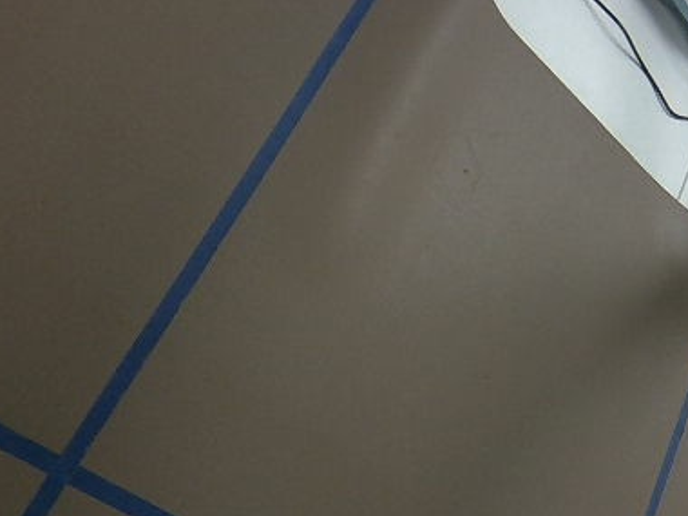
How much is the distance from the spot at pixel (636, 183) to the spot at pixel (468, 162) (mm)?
169 mm
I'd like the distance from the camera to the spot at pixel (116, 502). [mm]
425 mm
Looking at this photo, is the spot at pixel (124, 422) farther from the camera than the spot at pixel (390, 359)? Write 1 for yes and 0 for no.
0
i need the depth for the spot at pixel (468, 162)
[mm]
563 mm
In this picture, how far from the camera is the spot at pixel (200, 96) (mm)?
473 mm
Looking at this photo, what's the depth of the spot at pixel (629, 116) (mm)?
812 mm
